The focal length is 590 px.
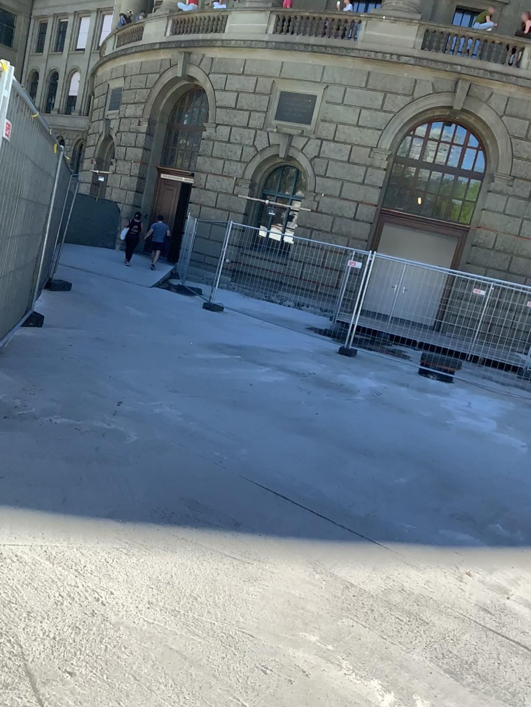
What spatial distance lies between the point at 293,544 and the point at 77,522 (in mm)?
1050

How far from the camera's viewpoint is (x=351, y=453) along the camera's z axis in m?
4.78

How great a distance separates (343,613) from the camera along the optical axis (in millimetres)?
2471

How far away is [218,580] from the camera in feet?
8.17

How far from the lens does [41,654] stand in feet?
6.01

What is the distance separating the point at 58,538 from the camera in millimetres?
2482

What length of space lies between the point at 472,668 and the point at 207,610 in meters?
1.06

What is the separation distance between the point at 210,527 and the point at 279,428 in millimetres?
2099

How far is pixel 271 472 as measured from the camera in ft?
12.8

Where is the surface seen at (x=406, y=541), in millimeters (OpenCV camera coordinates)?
(789, 1072, 3344)

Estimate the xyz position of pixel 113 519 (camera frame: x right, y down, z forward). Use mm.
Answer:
(-713, 781, 2756)

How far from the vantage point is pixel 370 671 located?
7.08ft

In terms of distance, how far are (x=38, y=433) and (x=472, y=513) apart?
2875 millimetres

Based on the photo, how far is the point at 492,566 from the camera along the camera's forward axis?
10.7 feet

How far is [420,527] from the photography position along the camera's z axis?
3578 mm

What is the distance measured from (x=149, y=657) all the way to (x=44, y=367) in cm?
340

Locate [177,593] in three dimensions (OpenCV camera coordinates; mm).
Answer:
(-351, 949, 2318)
